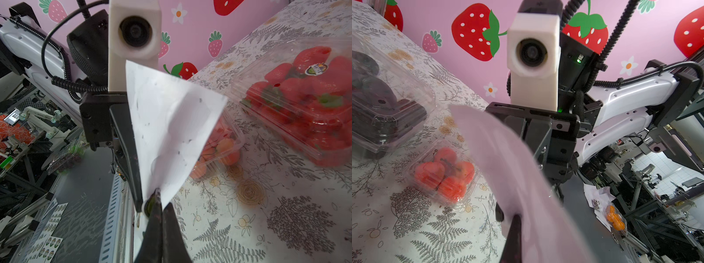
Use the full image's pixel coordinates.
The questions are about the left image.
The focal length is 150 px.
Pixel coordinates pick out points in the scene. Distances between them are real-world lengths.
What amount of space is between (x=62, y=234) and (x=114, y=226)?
0.216 m

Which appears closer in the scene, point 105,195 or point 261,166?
point 261,166

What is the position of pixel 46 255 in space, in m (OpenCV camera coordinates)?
(-0.360, 0.321, 0.380)

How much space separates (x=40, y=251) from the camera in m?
0.402

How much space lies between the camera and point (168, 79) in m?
0.064

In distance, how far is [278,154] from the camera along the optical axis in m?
0.260

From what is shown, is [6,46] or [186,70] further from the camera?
[186,70]

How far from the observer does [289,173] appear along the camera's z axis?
0.235 meters

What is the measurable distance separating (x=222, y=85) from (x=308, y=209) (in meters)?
0.355

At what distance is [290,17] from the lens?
0.530m

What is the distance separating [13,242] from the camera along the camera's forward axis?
0.516m

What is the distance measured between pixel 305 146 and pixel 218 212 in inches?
5.72

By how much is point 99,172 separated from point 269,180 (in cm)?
51.6

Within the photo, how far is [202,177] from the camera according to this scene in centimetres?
28.2

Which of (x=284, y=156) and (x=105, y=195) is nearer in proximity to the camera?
(x=284, y=156)

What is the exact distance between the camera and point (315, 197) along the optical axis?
0.205 meters

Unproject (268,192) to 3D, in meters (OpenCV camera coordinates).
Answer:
(0.133, 0.083, 0.232)
